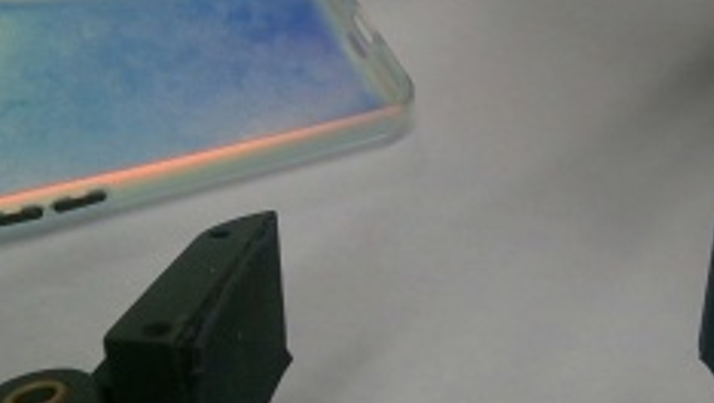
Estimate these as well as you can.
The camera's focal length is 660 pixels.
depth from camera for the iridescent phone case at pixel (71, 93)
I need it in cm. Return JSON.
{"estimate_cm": 17}
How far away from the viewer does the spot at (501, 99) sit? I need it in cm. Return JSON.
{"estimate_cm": 23}
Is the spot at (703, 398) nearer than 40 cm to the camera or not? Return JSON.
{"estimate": true}
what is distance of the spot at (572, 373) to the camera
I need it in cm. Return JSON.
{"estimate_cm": 18}
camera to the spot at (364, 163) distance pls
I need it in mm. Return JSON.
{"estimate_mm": 192}
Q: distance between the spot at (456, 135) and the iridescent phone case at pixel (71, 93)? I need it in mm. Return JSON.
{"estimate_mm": 108}
